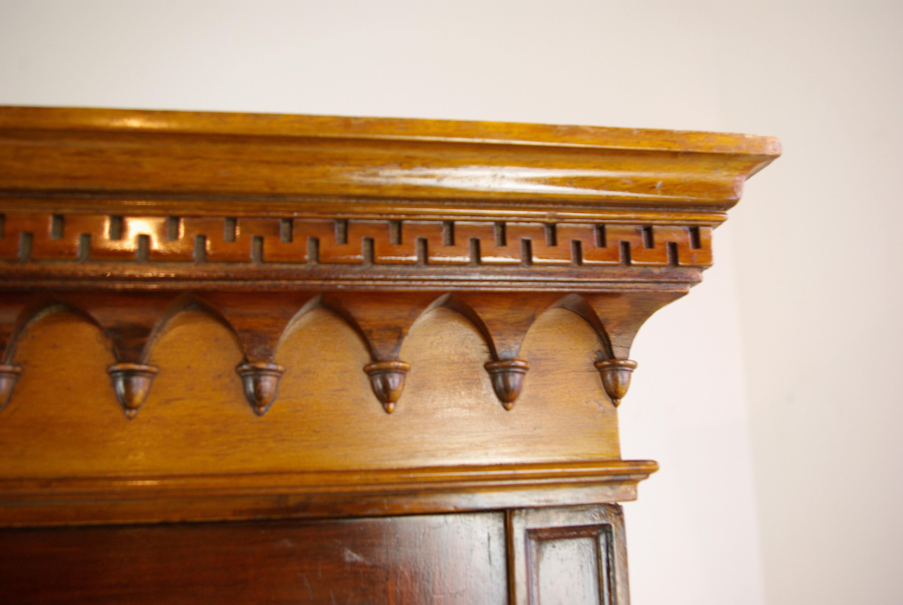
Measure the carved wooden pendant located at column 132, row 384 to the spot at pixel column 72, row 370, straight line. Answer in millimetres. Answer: ~33 millimetres
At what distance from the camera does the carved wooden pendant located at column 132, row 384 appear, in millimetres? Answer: ~356 millimetres
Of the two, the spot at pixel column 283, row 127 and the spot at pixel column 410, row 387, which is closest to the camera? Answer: the spot at pixel column 283, row 127
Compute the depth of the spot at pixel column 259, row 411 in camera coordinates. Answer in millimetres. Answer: ~367 millimetres
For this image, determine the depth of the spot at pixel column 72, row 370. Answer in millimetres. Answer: ~360 millimetres
